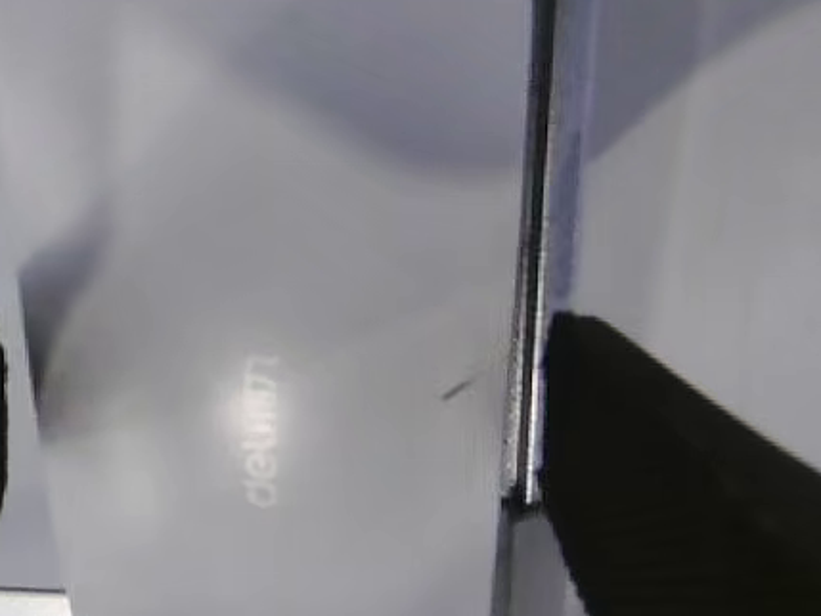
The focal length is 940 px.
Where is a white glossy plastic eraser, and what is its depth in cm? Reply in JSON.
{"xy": [265, 274], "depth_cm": 11.1}
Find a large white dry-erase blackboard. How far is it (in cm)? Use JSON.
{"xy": [544, 138], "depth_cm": 13.1}
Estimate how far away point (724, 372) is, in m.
0.160
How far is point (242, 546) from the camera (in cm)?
12.8
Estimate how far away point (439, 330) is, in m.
0.112
